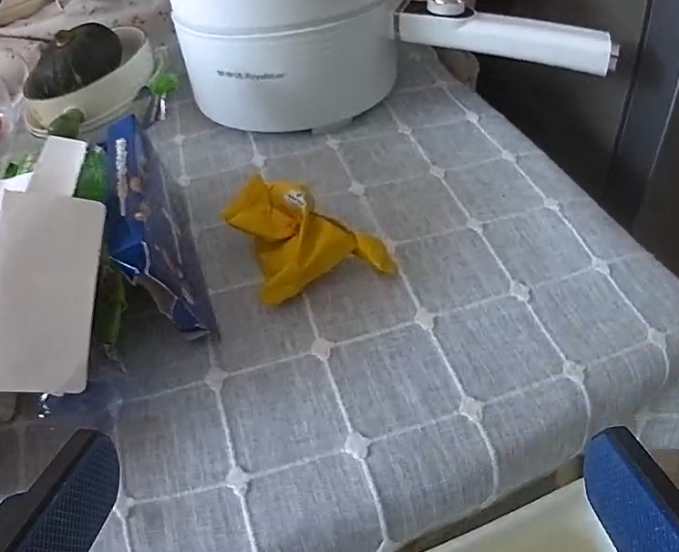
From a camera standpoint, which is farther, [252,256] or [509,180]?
[509,180]

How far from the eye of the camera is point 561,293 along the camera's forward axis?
367mm

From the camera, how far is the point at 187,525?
0.918ft

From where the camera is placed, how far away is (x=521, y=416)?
12.16 inches

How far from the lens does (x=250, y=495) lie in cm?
29.1

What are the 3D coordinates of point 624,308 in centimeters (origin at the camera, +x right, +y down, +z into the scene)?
(19.6, 2.3, 35.2)

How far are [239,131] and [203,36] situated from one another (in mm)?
110

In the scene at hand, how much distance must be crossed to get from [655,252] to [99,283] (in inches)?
23.22

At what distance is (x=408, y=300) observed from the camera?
37.7 centimetres

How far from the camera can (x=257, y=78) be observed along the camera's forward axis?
465mm

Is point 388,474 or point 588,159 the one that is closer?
point 388,474

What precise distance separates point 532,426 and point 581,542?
0.491 ft

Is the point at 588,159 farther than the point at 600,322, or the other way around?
the point at 588,159

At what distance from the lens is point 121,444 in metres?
0.315

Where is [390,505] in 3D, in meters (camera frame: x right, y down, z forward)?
(0.027, 0.124, 0.285)

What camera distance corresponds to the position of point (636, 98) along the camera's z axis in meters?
0.503

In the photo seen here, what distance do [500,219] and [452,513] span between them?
227 mm

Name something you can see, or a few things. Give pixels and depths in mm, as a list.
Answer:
- green squash (73,57): 499 mm
